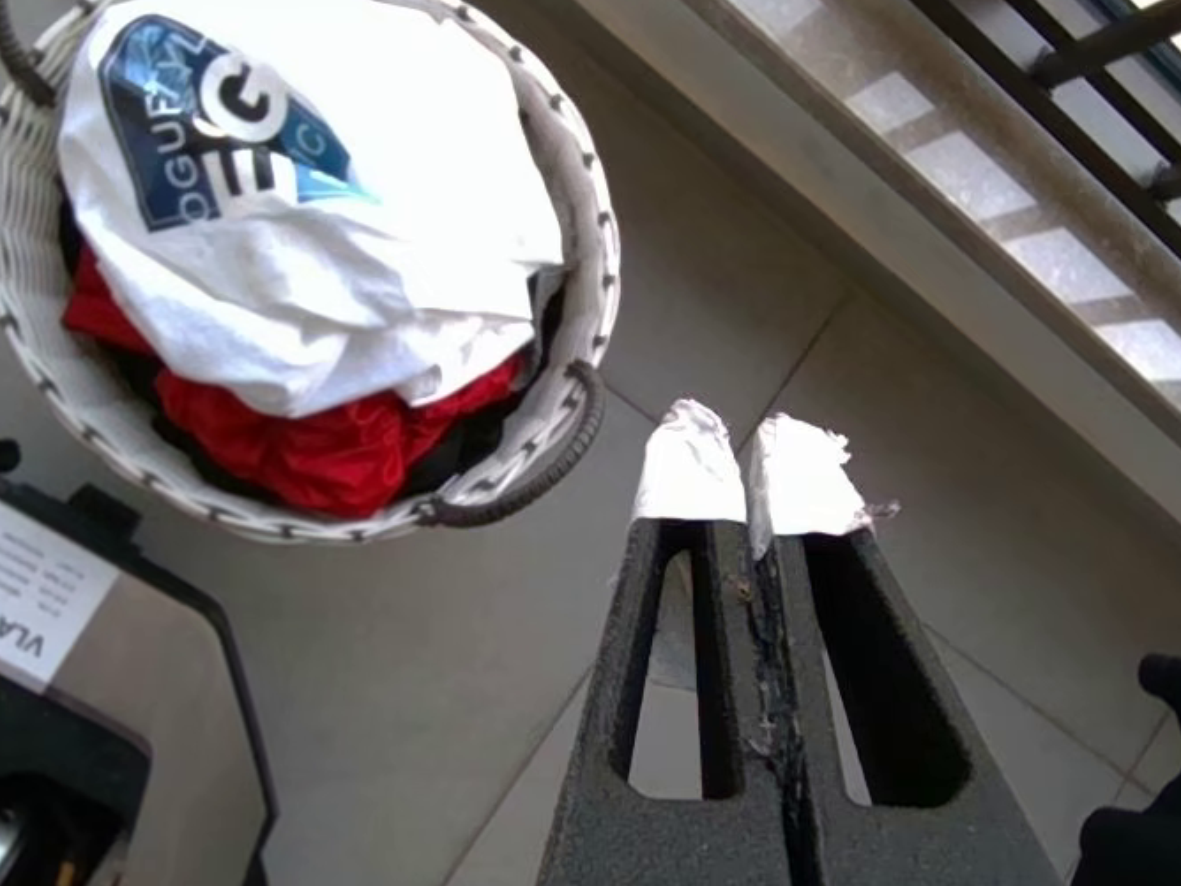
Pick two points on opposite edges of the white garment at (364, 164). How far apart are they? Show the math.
True size: about 28.6 cm
Endpoints: (95, 254), (516, 115)
Size in the image = sqrt((516 - 95)^2 + (254 - 115)^2) = 443 px
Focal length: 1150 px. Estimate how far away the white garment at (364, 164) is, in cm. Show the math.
Distance from the camera = focal length * true size / size in the image = 1150 * 28.6 / 443 = 74.2 cm
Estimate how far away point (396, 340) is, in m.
0.72
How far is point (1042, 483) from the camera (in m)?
1.36
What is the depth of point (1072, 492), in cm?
137.2
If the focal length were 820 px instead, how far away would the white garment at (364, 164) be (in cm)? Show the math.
Distance from the camera = focal length * true size / size in the image = 820 * 28.6 / 443 = 52.9 cm
